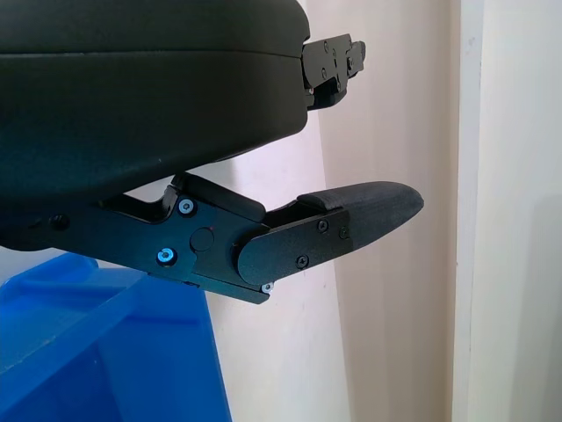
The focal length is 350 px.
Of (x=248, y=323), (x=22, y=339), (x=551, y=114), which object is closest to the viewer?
(x=22, y=339)

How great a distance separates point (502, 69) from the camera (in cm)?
54.9

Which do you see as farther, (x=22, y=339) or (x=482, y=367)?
(x=482, y=367)

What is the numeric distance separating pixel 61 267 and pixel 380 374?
836 millimetres

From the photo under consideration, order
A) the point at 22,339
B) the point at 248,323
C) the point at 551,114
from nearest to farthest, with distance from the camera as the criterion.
the point at 22,339 → the point at 248,323 → the point at 551,114

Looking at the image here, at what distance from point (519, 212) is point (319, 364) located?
1.447 feet

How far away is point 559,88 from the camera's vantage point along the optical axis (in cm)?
54.3

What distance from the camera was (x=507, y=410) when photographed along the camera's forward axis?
73.0 cm

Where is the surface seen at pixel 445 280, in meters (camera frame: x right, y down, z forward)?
(0.340, 0.148, 0.705)

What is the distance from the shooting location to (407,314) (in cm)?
75.4

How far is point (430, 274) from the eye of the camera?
71.0 centimetres

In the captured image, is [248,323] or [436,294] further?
[436,294]

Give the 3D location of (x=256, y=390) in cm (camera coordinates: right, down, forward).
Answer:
(-2.4, 18.9, 35.4)

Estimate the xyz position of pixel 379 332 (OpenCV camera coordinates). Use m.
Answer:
(0.229, 0.287, 0.789)

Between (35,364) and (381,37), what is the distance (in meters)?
0.645

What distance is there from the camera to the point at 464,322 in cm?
64.6

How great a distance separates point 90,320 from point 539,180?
2.291ft

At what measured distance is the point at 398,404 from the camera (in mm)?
839

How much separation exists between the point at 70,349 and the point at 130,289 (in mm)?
28

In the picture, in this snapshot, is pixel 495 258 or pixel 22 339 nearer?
pixel 22 339

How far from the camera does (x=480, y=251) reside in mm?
641

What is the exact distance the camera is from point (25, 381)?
103 millimetres

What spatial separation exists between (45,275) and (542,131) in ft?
2.282
